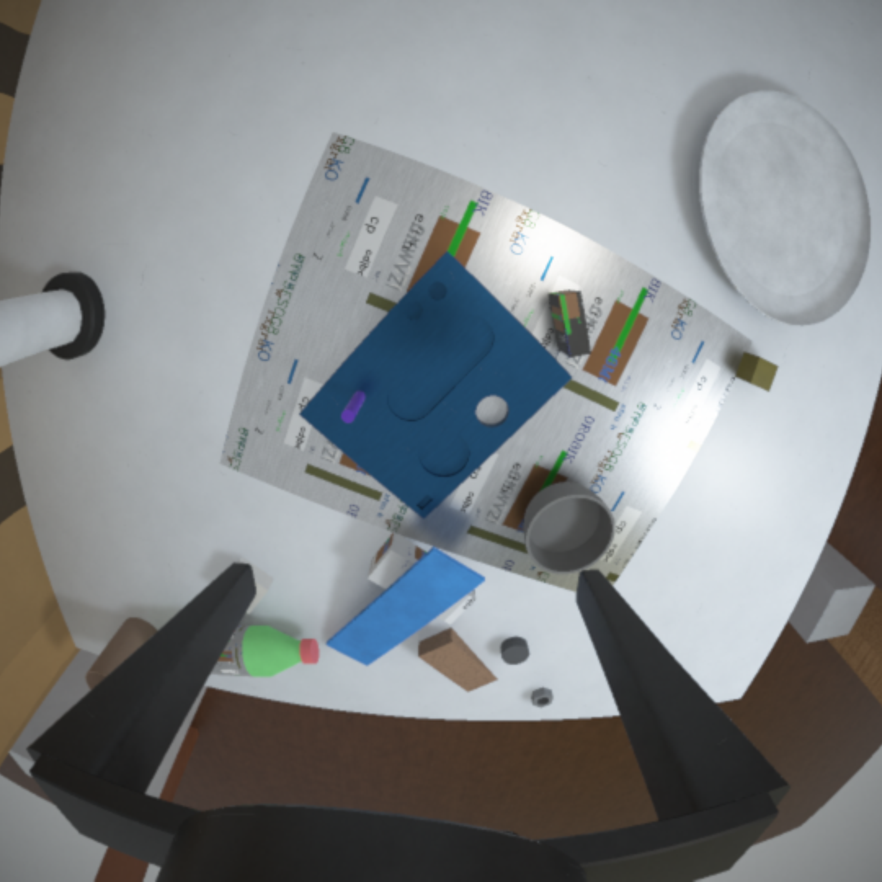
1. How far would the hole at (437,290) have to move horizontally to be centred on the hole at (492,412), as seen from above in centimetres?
11.5 cm
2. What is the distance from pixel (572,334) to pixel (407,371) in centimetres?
14.2 cm
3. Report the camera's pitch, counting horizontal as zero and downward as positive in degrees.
70 deg
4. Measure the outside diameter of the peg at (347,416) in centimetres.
1.0 cm
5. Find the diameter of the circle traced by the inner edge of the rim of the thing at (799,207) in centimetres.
24.1 cm
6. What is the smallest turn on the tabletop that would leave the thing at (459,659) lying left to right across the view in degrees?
58 deg
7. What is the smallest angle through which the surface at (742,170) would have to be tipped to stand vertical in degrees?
90 deg
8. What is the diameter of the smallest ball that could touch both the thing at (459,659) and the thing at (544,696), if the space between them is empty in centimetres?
5.5 cm
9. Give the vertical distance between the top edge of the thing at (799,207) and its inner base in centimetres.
2.0 cm
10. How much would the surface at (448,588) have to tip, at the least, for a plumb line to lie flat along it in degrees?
76 deg
